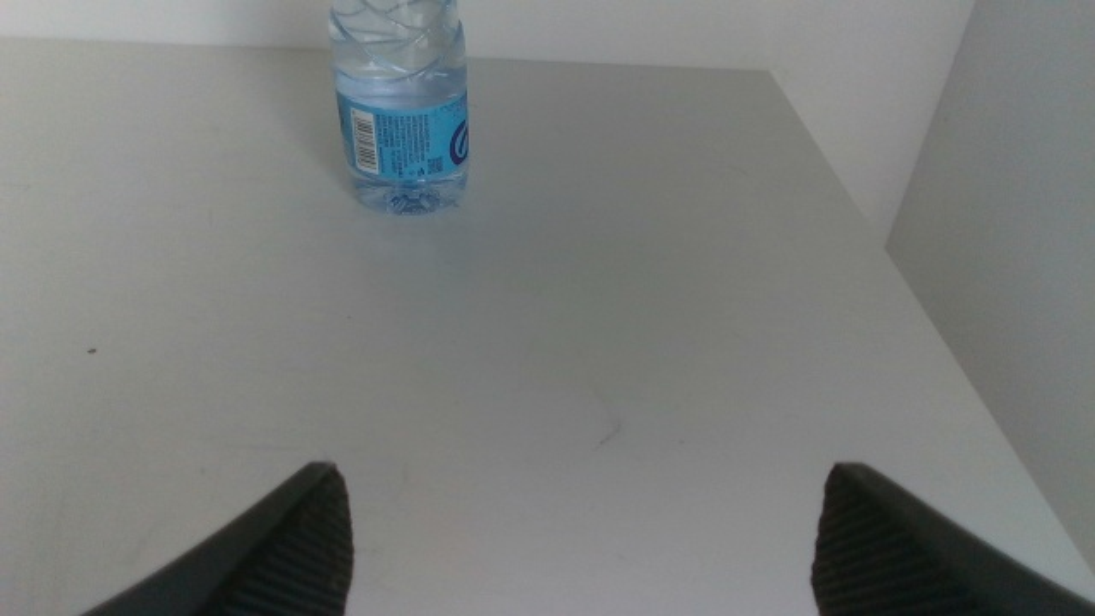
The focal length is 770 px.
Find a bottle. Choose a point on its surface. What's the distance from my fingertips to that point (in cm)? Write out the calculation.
Where the fingertips would meet: pixel (584, 521), depth ≈ 11.9 cm
Bottle: pixel (397, 36), depth ≈ 36.5 cm
Forward = object depth - fingertip depth = 36.5 - 11.9 = 24.6 cm
Right of the fingertips ≈ -7.3 cm
Down from the fingertips ≈ -16.2 cm
Total distance = sqrt(forward^2 + right^2 + down^2) = sqrt(24.6^2 + (-7.3)^2 + (-16.2)^2) = 30.3 cm
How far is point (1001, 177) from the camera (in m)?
0.558
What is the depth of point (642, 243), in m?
0.414
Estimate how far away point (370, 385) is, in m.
0.316
